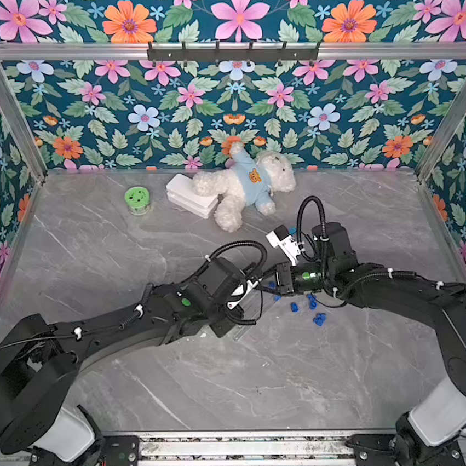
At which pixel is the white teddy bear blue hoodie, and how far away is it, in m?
(247, 180), 1.093 m
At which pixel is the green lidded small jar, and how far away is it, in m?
(137, 197), 1.098 m
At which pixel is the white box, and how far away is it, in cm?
(182, 191), 111.7 cm
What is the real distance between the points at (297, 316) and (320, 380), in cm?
14.7
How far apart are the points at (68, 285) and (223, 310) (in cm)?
46.1
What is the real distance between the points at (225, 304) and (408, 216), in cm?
66.3
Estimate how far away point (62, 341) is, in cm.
46.4
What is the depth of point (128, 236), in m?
1.08
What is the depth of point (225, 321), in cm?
76.5
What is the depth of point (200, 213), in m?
1.10
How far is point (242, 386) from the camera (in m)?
0.84
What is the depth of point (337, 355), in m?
0.88
